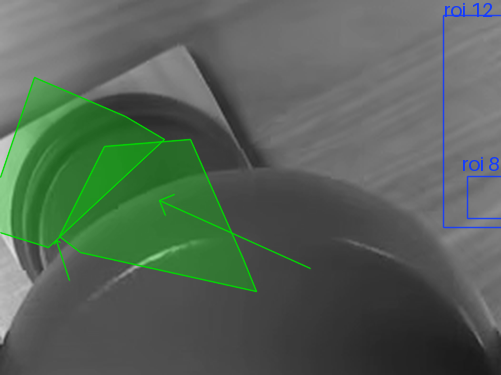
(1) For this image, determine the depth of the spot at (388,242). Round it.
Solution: 8 cm.
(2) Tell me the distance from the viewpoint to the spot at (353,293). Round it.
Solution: 8 cm.
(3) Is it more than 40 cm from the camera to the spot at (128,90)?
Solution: No.
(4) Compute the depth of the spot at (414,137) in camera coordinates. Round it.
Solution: 30 cm.
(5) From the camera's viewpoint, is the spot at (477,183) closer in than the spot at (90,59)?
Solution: No.
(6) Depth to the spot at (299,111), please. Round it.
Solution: 28 cm.
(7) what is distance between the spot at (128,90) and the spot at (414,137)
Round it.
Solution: 12 cm.
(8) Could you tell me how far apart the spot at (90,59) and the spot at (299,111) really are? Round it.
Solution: 8 cm.
